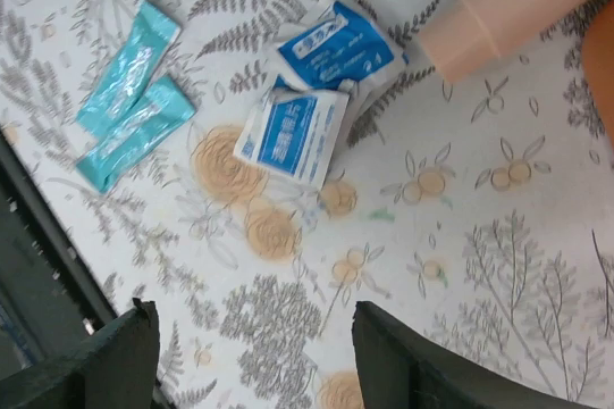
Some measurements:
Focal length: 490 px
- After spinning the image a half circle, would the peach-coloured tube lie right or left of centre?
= left
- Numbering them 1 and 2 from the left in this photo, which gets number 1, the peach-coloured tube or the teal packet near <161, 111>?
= the teal packet
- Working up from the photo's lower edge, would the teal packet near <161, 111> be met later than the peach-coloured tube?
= no
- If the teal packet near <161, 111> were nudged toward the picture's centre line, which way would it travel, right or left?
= right
